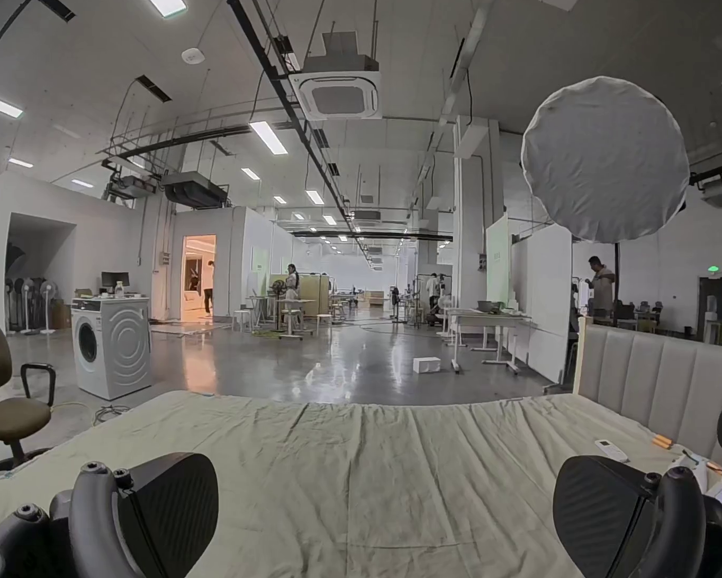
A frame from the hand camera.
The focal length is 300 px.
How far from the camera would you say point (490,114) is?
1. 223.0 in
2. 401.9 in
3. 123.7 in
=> 1
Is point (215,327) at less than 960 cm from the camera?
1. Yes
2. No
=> 1
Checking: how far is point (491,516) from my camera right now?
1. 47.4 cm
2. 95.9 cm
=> 1
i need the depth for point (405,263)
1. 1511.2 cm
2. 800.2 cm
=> 2
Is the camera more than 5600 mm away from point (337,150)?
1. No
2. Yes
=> 2
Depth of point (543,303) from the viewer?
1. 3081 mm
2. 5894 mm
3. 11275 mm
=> 1
